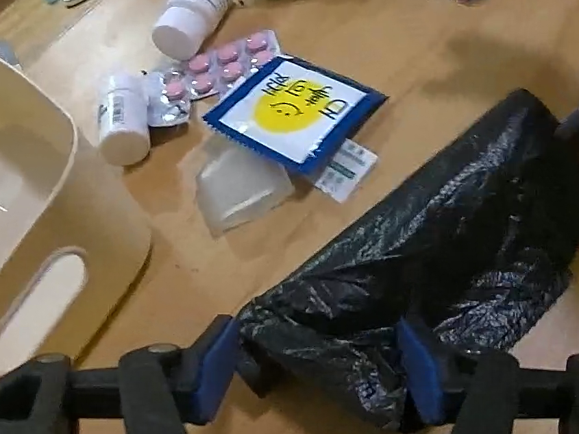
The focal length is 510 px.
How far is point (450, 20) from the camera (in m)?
0.256
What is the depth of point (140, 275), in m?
0.218
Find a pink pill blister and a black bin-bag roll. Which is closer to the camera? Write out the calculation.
Pink pill blister: pixel (221, 68), depth ≈ 27.4 cm
Black bin-bag roll: pixel (476, 242), depth ≈ 16.8 cm
Compare the depths: 16.8 < 27.4
Answer: black bin-bag roll
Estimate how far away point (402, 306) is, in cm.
16.0
